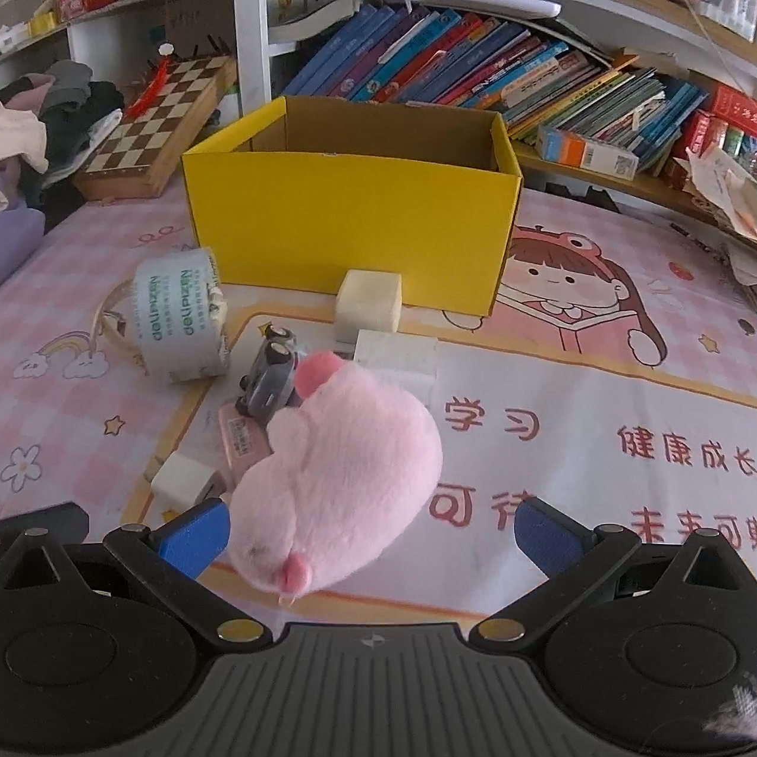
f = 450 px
> The pink plush toy at <353, 468> — how wide is it in reality? Measure in cm.
6.4 centimetres.
> Measure longest side of the pink plush toy at <353, 468>. Measure in cm.
9.6 centimetres.
> Work out how far the white foam block at <370, 296> is from the pink plush toy at <353, 468>. Measure in cm.
16.1 centimetres.
